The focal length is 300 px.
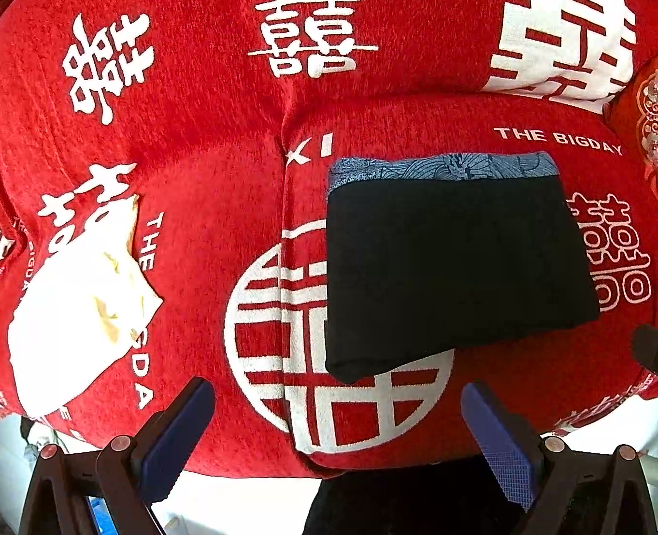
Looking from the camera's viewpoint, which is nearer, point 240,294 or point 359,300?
point 359,300

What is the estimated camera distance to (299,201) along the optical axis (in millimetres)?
412

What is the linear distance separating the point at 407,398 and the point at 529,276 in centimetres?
17.3

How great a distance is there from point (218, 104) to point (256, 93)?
0.204 ft

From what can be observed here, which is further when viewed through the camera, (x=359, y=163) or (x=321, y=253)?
(x=321, y=253)

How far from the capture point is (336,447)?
0.298 metres

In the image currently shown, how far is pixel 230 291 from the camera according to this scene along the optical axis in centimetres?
36.0

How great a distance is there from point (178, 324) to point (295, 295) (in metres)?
0.159

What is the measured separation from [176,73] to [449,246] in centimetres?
44.4

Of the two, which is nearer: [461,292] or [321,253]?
[461,292]

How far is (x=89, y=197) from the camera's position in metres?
0.490

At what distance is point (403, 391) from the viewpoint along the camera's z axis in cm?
28.4

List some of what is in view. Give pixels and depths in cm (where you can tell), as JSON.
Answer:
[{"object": "pants", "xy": [455, 264], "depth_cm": 24.1}, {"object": "red sofa", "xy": [213, 234], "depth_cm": 39.4}, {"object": "white cloth", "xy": [78, 312]}]

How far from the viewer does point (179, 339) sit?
340 millimetres

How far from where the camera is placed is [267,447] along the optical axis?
30.3cm

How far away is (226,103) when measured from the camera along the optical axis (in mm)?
401

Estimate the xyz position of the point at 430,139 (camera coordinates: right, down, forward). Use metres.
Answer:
(0.144, -0.188, 0.388)

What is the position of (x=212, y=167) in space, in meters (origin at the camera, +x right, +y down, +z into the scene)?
(-0.190, -0.167, 0.449)
